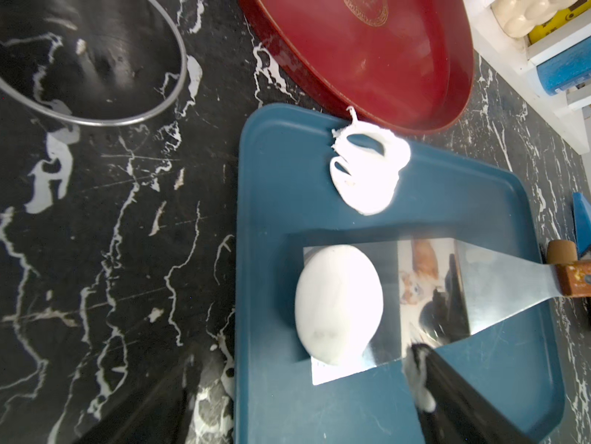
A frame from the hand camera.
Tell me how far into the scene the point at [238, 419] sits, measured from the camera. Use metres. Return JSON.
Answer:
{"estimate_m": 0.133}
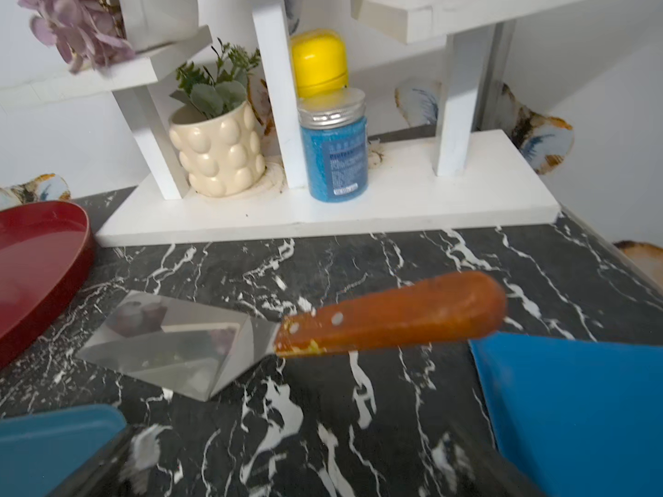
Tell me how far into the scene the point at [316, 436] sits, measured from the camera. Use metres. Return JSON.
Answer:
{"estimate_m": 0.180}
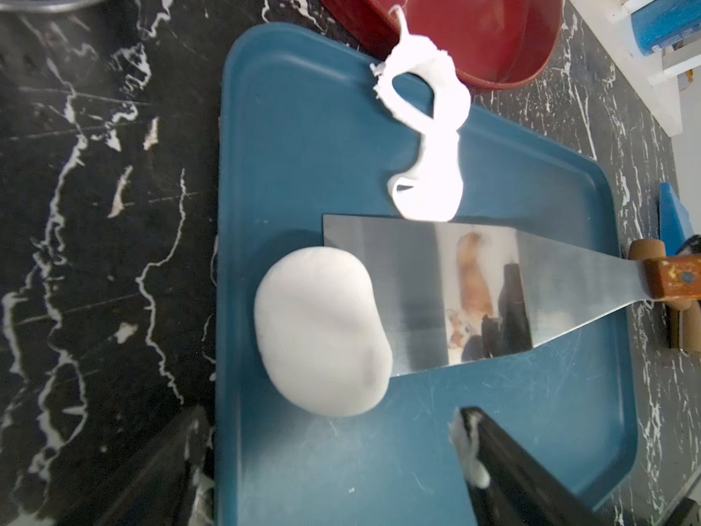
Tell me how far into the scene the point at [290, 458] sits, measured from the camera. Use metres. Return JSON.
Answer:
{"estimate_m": 0.122}
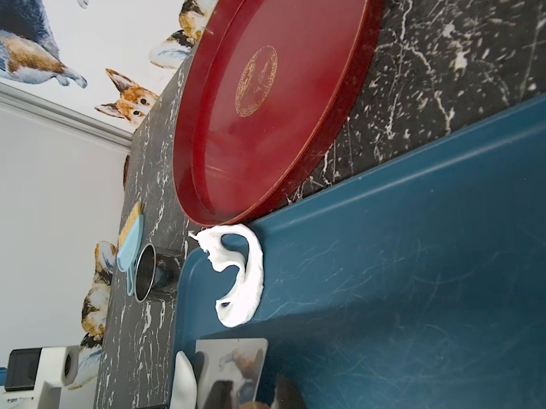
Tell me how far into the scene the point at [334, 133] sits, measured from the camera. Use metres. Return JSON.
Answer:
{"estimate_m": 0.228}
